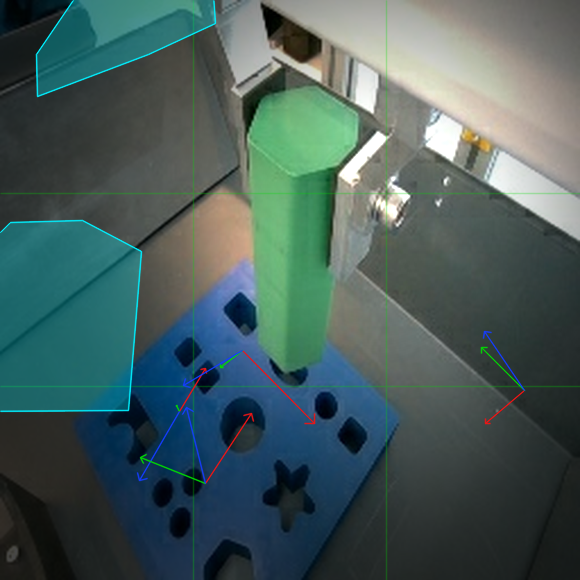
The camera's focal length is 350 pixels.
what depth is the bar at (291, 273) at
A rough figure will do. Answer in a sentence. Seen from the camera, the bar at (291, 273) lies at a depth of 5 in.
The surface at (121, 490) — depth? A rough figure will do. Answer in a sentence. The surface at (121, 490) is at a depth of 12 in.
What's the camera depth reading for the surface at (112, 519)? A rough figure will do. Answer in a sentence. Looking through the camera, the surface at (112, 519) is about 14 in away.
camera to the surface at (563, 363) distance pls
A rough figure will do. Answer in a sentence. The camera sees the surface at (563, 363) at a depth of 14 in.
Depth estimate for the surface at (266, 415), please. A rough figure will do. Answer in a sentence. The camera sees the surface at (266, 415) at a depth of 14 in.
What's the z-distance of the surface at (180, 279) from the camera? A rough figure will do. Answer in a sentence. The surface at (180, 279) lies at roughly 19 in from the camera.
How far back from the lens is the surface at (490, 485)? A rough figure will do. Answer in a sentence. The distance between the lens and the surface at (490, 485) is 14 in.
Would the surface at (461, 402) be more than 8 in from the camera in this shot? yes
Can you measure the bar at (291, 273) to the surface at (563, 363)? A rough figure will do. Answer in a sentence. The bar at (291, 273) and the surface at (563, 363) are 14 in apart.
